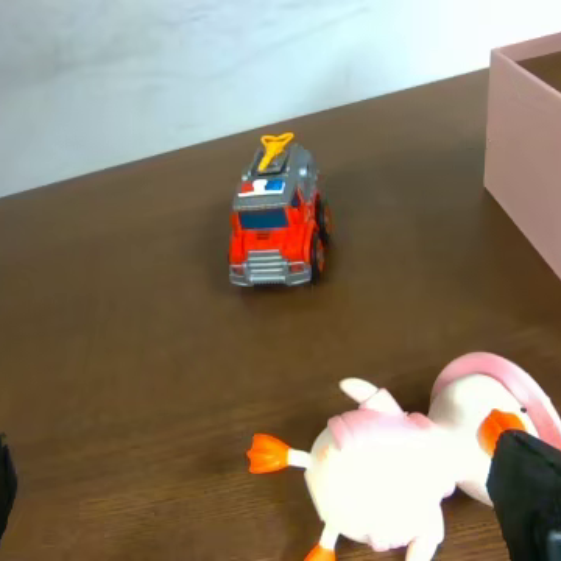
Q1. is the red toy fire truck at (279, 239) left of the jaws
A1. no

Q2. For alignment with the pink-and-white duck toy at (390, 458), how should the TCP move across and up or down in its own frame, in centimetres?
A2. 5.2 cm right and 7.3 cm down

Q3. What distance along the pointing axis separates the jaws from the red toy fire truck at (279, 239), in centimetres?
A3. 23.4 cm

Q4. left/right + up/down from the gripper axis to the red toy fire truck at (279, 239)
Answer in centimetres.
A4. 1.6 cm right and 4.7 cm down

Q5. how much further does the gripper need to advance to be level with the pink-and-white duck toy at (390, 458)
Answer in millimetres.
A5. 72 mm

